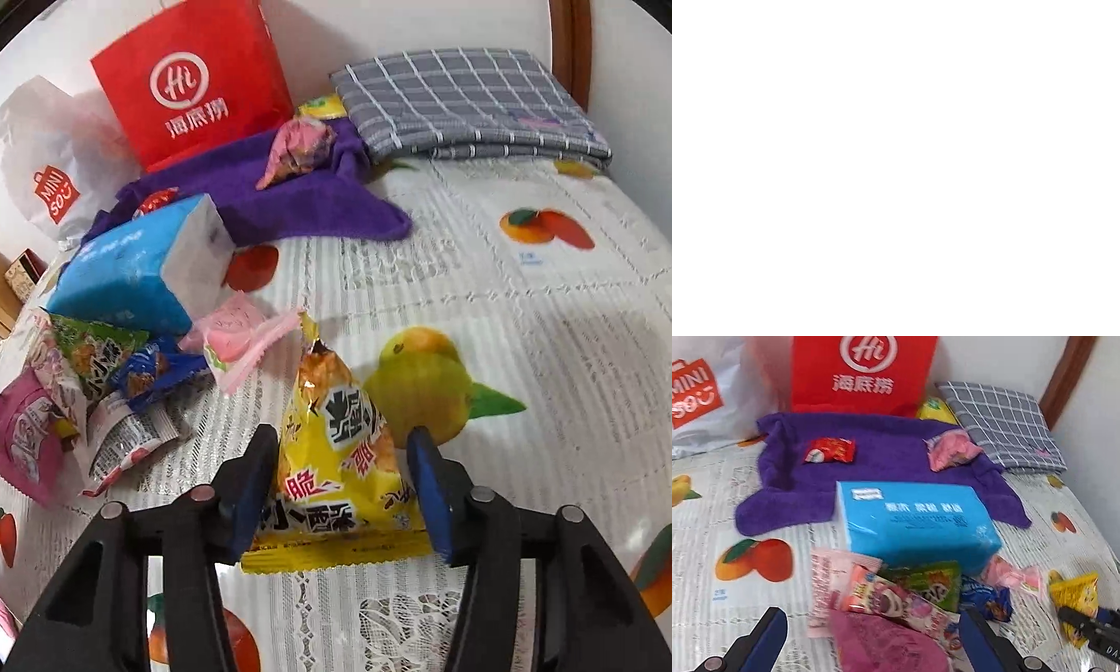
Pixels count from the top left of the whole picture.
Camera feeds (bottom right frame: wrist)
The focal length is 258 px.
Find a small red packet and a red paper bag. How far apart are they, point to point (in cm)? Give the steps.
Small red packet: pixel (831, 450), depth: about 33.1 cm
Red paper bag: pixel (865, 345), depth: about 29.7 cm
Offset in the image plane: about 17.1 cm
Depth offset = 33.1 - 29.7 = 3.4 cm
Total distance = sqrt(offset in the image plane^2 + depth offset^2) = sqrt(17.1^2 + 3.4^2) = 17.4 cm
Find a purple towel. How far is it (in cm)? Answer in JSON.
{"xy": [877, 453], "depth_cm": 37.8}
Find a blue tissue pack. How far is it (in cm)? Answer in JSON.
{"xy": [914, 515], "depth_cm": 22.5}
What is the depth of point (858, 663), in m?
0.15
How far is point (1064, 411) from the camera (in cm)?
51.7
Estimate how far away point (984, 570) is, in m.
0.27
